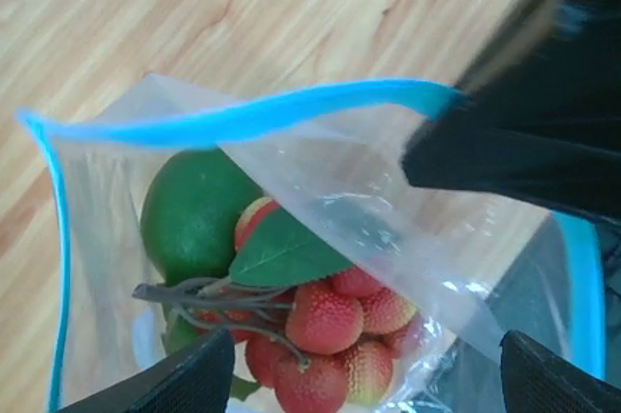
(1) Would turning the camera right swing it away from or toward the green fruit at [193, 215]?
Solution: Away from
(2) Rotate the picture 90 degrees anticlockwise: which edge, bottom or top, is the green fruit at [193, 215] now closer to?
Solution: Bottom
